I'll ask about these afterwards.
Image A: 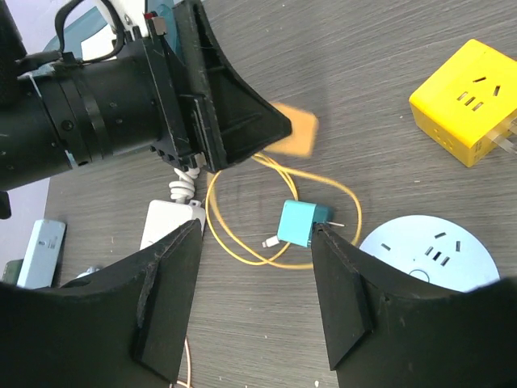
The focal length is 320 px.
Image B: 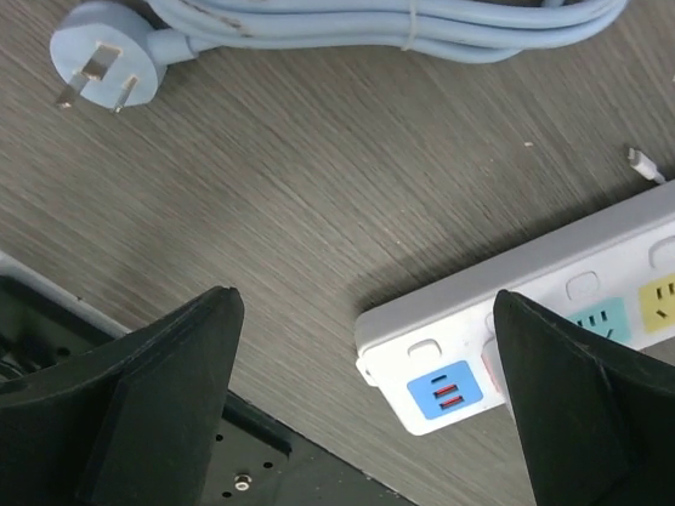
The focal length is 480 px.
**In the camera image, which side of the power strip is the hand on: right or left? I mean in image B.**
Left.

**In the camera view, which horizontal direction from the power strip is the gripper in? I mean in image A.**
Right.

